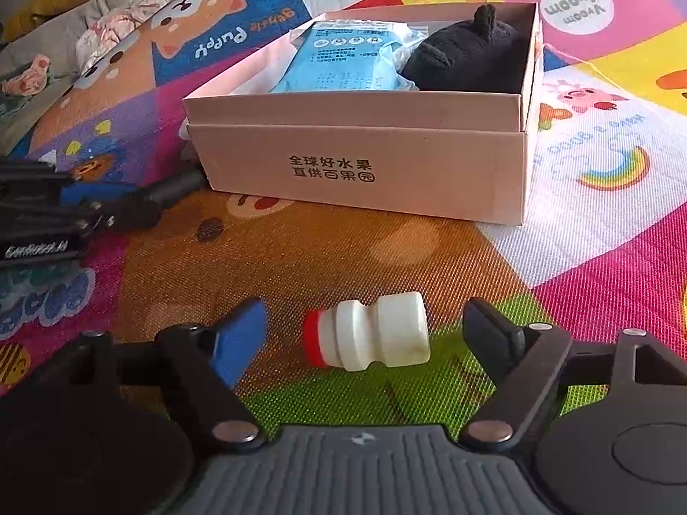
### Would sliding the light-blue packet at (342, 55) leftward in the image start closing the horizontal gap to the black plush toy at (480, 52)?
no

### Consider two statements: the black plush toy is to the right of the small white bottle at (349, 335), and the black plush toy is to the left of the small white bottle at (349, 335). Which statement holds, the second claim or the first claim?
the first claim

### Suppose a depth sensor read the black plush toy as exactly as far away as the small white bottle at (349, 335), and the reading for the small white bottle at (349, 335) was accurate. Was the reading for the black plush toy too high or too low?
too low

